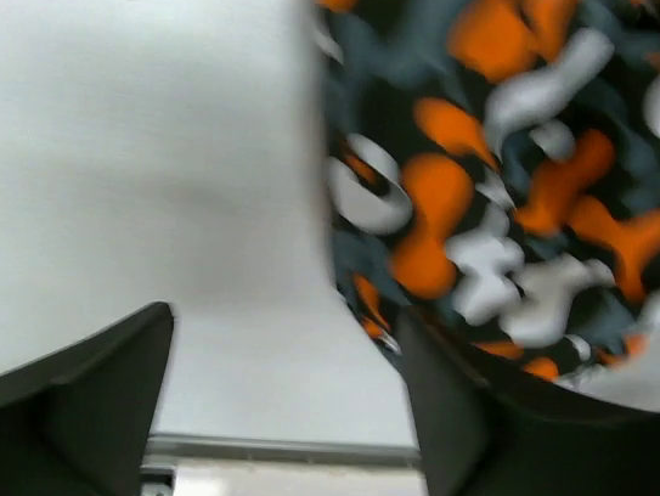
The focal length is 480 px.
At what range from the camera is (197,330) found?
31.0cm

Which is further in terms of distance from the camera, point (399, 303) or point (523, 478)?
point (399, 303)

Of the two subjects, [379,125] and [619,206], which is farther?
[619,206]

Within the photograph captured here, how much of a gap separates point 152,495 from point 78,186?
0.275 m

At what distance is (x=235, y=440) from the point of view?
370 millimetres

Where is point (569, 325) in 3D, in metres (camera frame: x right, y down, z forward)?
(0.109, 0.035, 0.219)

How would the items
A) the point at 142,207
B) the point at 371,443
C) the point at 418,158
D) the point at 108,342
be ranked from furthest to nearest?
the point at 371,443
the point at 142,207
the point at 418,158
the point at 108,342

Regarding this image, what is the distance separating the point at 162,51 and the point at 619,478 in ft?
0.780

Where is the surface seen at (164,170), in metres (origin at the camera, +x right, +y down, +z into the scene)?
(-0.089, -0.042, 0.254)

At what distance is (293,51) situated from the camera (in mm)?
235

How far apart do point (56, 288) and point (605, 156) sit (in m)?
0.304

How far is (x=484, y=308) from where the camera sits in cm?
21.9

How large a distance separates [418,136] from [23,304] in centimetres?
25.5

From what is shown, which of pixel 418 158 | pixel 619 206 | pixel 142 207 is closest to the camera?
pixel 418 158

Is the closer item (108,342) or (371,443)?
(108,342)

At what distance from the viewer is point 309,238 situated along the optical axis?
289 mm

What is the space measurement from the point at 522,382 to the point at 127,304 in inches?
10.34

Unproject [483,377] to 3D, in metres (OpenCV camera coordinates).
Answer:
(0.028, 0.024, 0.088)

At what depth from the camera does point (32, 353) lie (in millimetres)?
299

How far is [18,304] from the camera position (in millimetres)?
279

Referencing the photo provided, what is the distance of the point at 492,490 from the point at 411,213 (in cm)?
12.8

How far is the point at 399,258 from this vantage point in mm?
205

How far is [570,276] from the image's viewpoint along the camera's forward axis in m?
0.227
